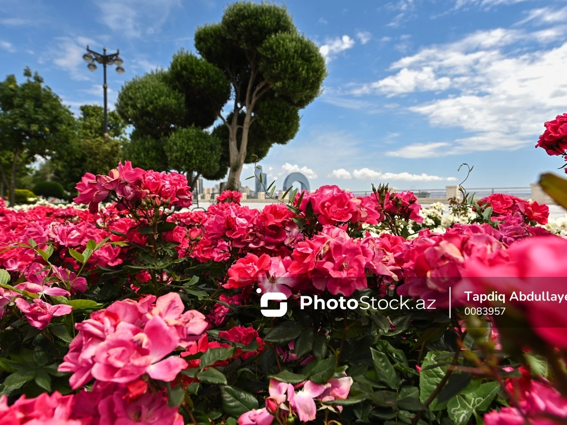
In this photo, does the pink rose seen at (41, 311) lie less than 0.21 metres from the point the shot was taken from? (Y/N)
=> N
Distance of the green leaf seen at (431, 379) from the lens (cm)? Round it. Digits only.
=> 36
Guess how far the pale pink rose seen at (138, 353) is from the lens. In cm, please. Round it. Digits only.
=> 31
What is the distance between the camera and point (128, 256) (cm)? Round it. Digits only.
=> 51
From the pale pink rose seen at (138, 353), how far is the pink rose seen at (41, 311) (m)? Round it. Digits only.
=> 0.15
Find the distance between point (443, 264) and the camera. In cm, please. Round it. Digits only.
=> 33
